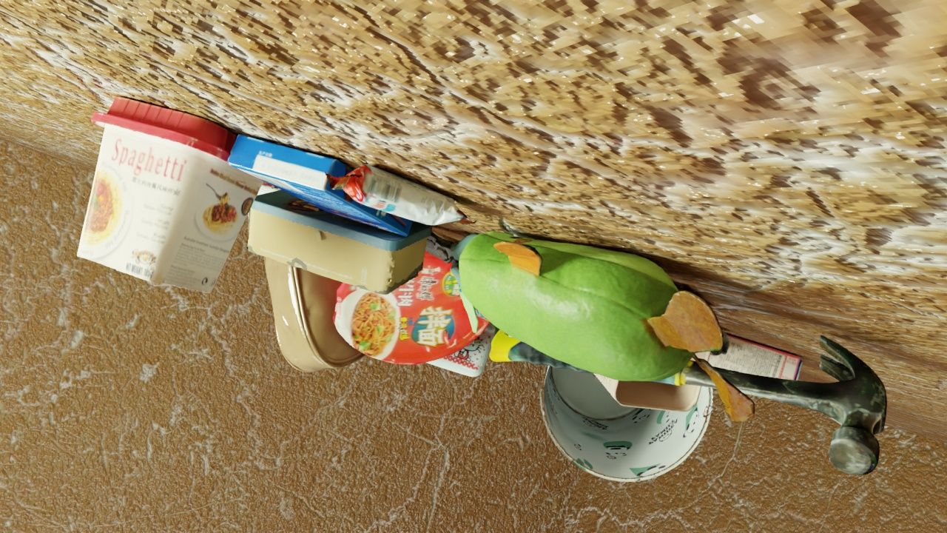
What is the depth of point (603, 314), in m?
0.450
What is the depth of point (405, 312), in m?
0.791
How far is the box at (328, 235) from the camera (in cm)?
66.6
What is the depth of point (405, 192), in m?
0.453
